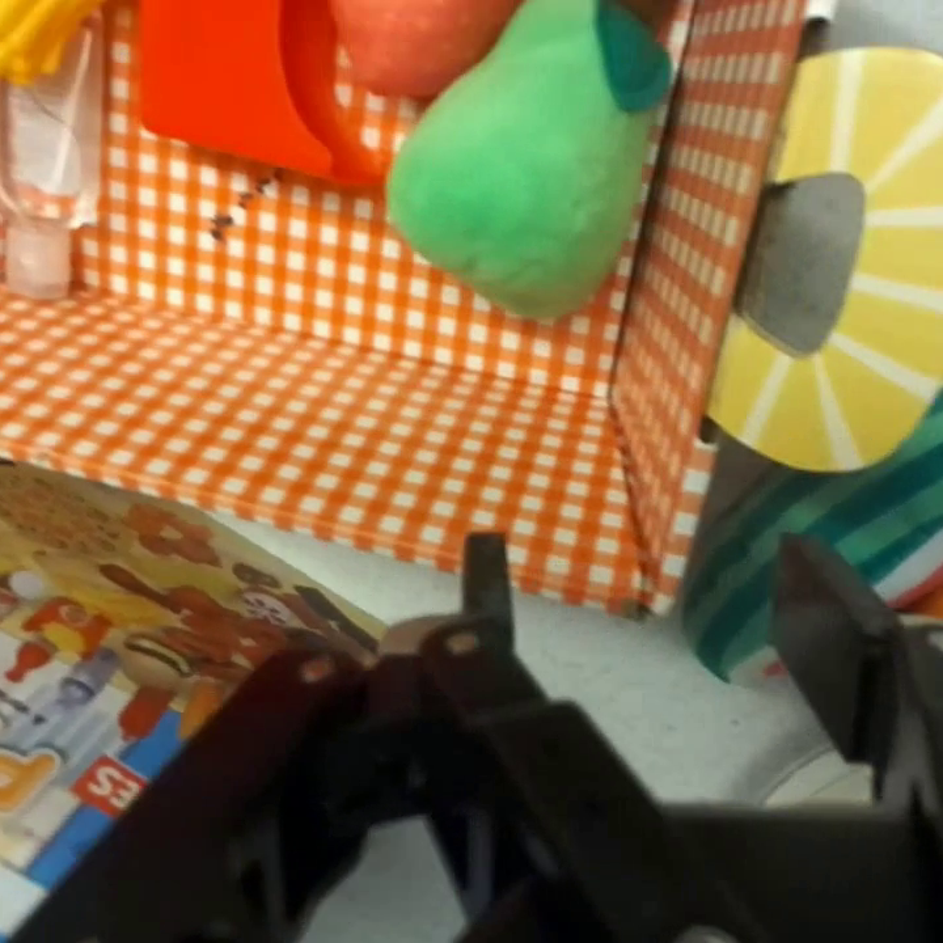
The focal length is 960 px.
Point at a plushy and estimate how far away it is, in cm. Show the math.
Location: (525, 172)
Edges: (451, 84), (639, 206)
Span in the image = sqrt((639 - 451)**2 + (206 - 84)**2) = 224 px
Actual span ~ 5.6 cm
Distance = focal length * actual span / span in the image = 960 * 5.6 / 224 = 24.0 cm
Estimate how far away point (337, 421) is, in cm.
28.0
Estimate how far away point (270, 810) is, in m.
0.095
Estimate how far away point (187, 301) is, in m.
0.332
